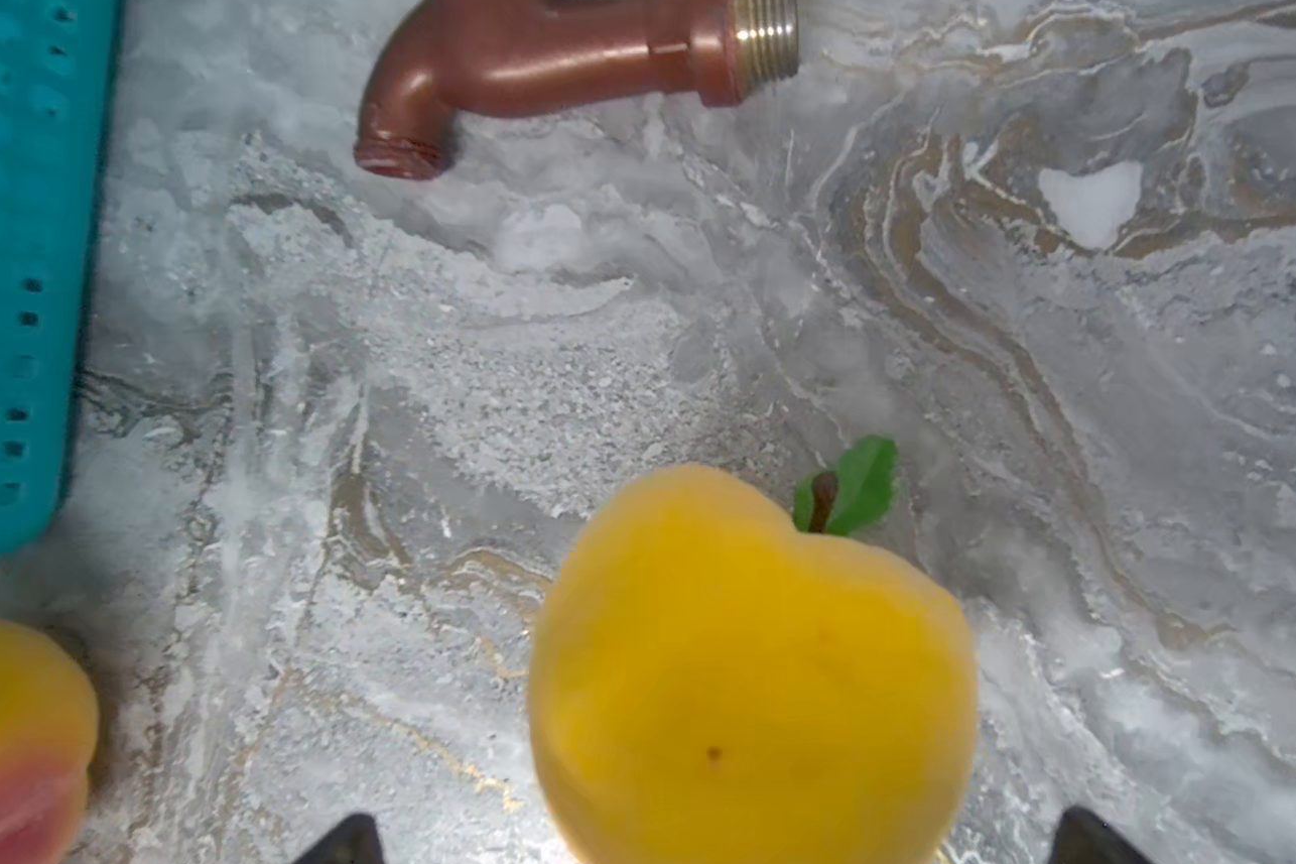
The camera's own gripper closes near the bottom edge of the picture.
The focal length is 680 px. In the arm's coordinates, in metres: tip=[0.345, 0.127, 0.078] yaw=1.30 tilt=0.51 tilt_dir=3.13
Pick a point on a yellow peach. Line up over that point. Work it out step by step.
Yellow peach: at (751, 713)
Spot straight below the gripper: (729, 853)
Gap right in the image ≈ 0.003 m
Gap up in the image ≈ 0.019 m
Image right, in the arm's axes = (cos(yaw), sin(yaw)) = (cos(1.30), sin(1.30)) = (0.267, 0.964)
Image up, in the arm's axes = (-sin(yaw), cos(yaw)) = (-0.964, 0.267)
Move = gap right × image right + gap up × image up = 0.003 × (0.267, 0.964) + 0.019 × (-0.964, 0.267) = (-0.018, 0.008) m
New position = tip + move = (0.345, 0.127) + (-0.018, 0.008) = (0.327, 0.135) m
Length of the move = √((-0.018)² + 0.008²) = 0.01970 m
Already lined up (within 0.02 m)? 0.01970 < 0.02, so yes
